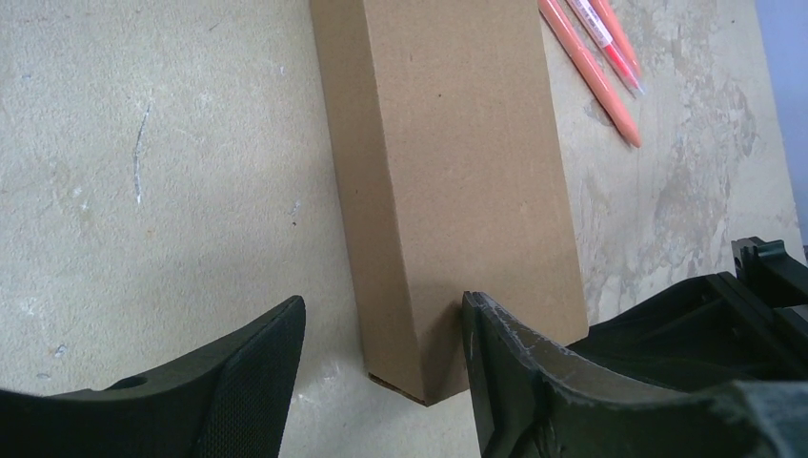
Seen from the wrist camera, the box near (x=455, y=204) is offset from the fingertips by 25 mm to the right.
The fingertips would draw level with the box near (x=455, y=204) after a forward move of 28 mm.
